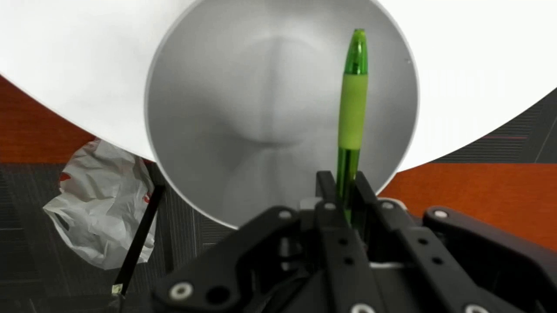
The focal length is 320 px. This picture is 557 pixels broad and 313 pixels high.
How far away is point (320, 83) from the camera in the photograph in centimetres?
24.8

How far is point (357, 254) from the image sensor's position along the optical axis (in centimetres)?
9.2

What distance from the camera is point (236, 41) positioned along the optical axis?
0.712 ft

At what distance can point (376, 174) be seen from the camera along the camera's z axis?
221 mm

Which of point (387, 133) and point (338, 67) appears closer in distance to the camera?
point (387, 133)

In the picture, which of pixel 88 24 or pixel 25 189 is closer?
pixel 88 24

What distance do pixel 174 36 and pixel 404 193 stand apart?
110.5cm

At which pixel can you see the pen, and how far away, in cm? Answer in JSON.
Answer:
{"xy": [353, 109], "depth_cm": 14.1}

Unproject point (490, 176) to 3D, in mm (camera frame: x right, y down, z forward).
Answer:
(752, 67, 1146)

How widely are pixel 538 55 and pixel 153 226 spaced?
1.099 metres

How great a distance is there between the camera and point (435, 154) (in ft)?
0.973

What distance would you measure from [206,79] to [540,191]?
1448 mm

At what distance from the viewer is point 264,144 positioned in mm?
263

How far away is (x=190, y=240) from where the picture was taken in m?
1.223

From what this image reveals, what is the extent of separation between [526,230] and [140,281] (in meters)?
1.574

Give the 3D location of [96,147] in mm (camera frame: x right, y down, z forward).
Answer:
(-539, -32, 933)

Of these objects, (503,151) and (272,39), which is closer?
(272,39)

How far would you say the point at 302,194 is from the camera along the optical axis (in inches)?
9.81
